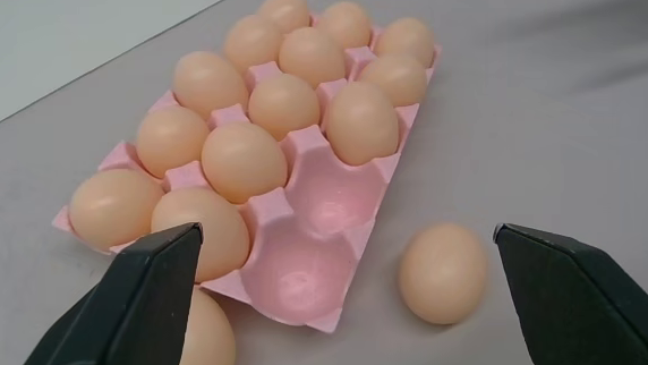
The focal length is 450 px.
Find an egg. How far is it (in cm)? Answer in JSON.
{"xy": [444, 264], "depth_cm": 18.2}
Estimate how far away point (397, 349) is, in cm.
19.0
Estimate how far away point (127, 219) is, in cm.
18.9
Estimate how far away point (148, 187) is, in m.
0.20
